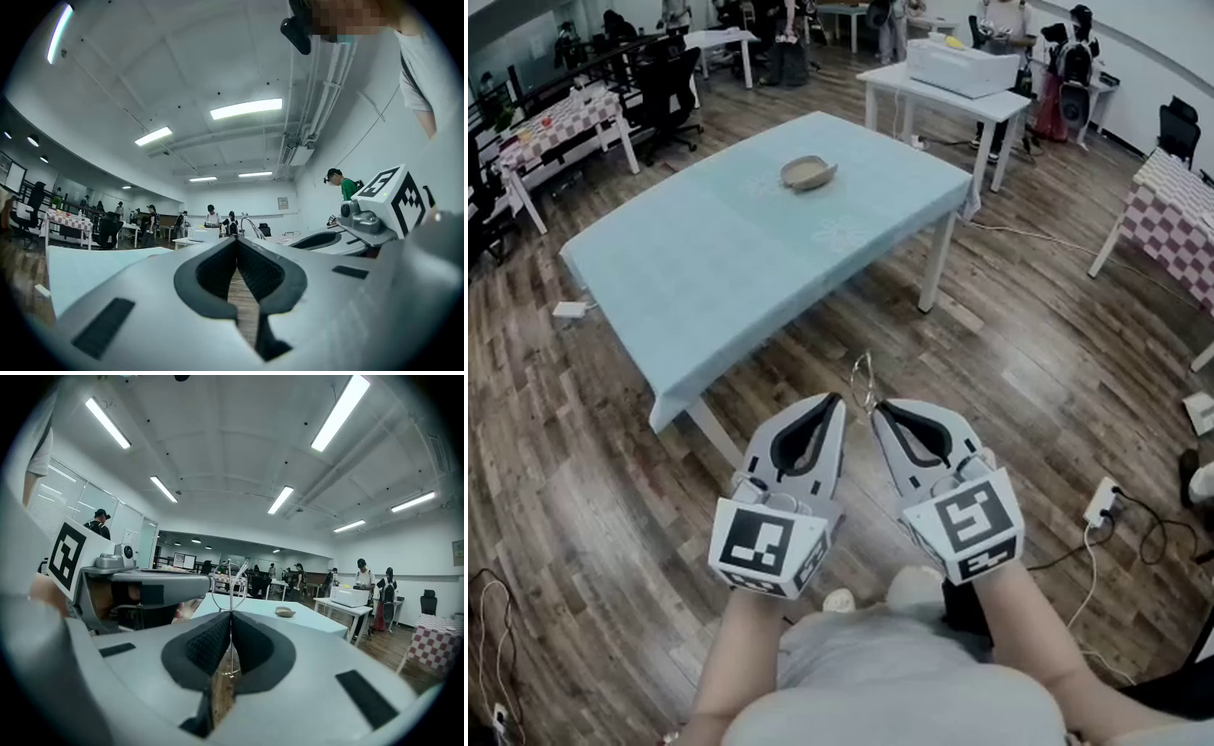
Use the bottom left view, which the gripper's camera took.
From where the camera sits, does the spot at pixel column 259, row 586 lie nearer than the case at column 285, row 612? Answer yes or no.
no

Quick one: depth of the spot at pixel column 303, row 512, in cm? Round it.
Estimated at 345 centimetres.

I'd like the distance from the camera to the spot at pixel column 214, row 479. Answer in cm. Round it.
That's 292 centimetres.

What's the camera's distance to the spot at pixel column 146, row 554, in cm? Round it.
About 367 centimetres from the camera.

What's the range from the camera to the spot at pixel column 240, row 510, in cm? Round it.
Its depth is about 404 centimetres.

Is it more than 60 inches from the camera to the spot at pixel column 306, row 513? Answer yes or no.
yes

